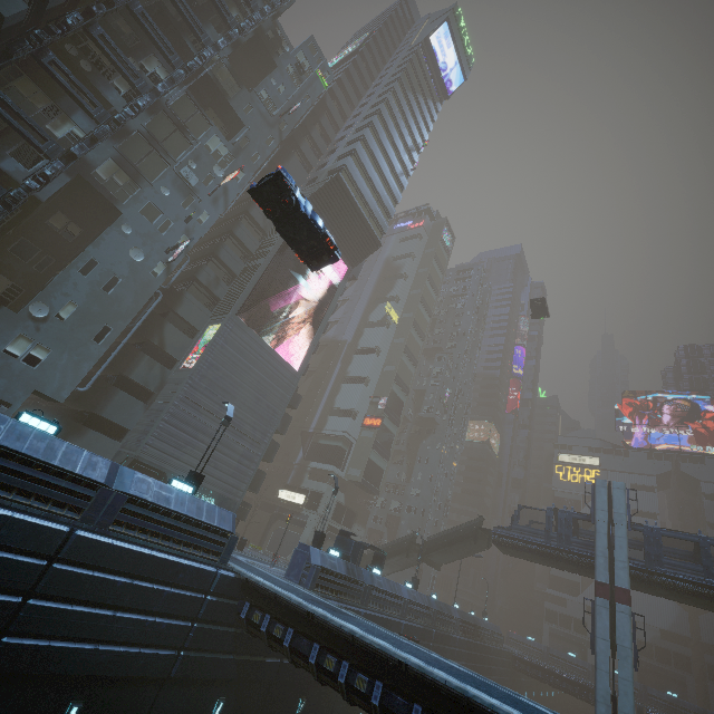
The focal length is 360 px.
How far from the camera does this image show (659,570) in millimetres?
26547

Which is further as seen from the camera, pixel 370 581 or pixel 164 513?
pixel 370 581

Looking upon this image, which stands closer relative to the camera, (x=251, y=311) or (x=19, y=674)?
(x=19, y=674)

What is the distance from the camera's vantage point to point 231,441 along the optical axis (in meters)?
28.1

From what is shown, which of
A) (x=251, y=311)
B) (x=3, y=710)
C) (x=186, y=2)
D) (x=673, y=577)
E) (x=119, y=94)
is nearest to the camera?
(x=3, y=710)

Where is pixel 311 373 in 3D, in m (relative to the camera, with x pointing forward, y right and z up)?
(66.50, -8.42, -3.01)

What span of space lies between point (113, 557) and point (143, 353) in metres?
17.4

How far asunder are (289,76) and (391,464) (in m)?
62.5

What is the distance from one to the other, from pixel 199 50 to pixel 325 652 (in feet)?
134

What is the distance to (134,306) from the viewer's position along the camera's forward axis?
2433cm

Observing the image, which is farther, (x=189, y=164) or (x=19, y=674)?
(x=189, y=164)

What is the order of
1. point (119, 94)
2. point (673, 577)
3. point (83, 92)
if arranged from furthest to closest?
1. point (673, 577)
2. point (119, 94)
3. point (83, 92)

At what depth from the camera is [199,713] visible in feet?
46.5

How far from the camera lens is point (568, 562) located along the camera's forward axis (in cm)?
3022

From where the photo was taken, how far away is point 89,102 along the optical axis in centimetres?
2147

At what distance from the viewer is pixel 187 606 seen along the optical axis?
1381 cm

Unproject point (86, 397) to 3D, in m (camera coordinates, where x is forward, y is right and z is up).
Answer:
(23.19, -17.57, -2.64)

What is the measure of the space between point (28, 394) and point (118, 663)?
1535cm

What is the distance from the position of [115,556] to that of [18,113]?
892 inches

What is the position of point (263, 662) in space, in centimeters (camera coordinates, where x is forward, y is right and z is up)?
(1645, -429, -1406)

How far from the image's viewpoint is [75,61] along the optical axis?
22266 millimetres

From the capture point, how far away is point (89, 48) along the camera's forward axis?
23.0 metres

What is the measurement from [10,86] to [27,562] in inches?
991
